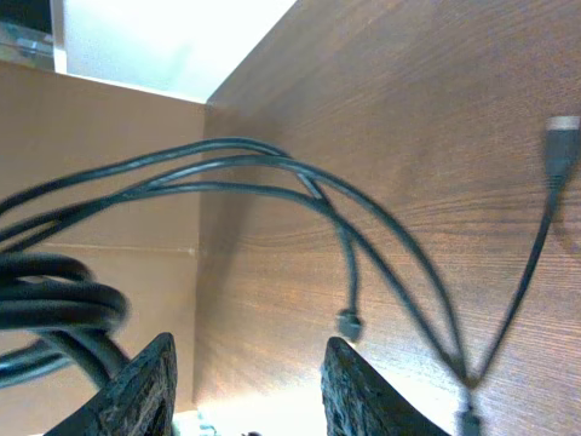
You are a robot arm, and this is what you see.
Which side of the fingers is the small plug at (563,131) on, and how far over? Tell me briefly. Roughly 22.2 cm right.
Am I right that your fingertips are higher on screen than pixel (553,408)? Yes.
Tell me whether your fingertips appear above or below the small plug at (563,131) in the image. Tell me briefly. The fingertips appear below the small plug at (563,131) in the image.
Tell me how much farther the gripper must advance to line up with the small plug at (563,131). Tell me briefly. 21.0 cm.
